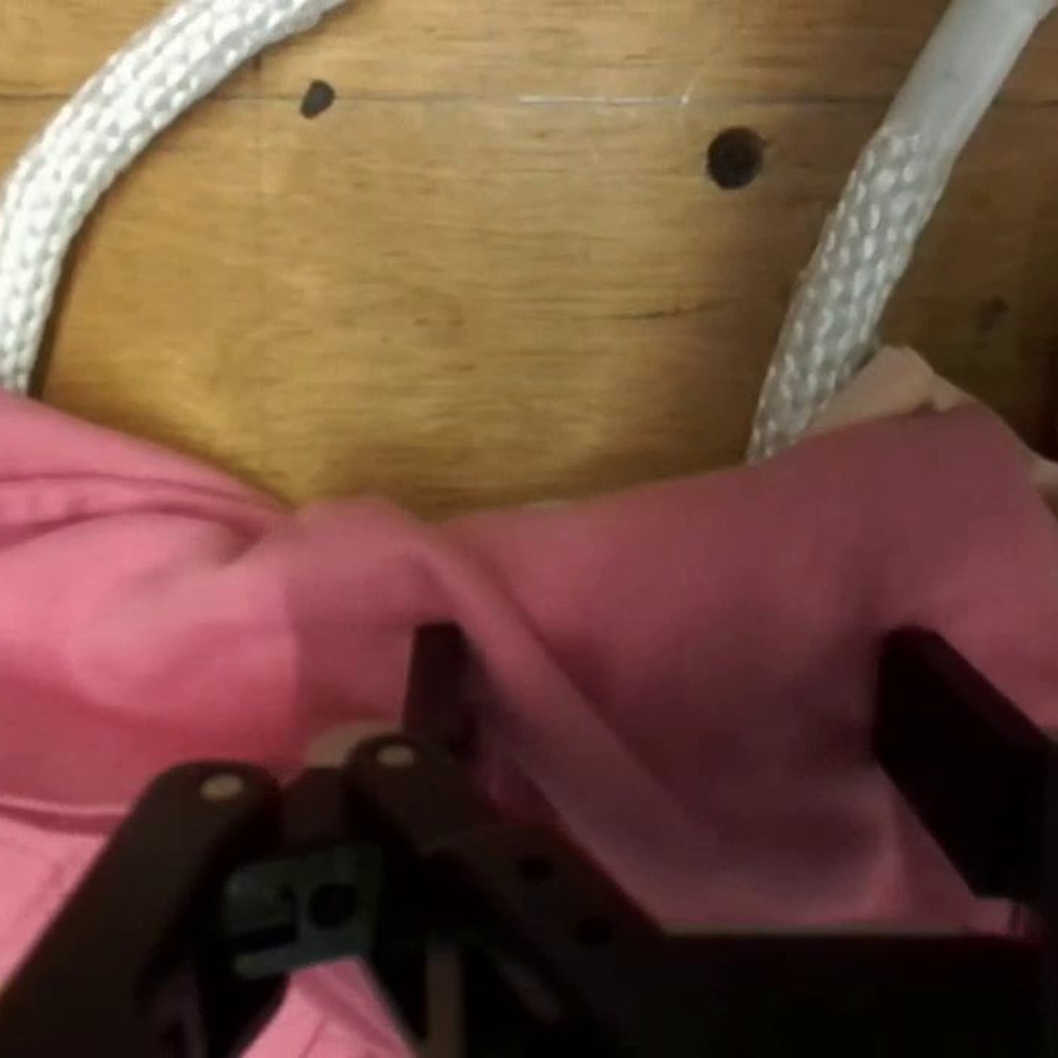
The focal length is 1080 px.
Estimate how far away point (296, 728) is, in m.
0.17
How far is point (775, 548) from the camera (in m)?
0.16
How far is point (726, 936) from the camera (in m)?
0.10
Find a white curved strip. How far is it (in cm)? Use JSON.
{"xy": [902, 171], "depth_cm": 16.7}
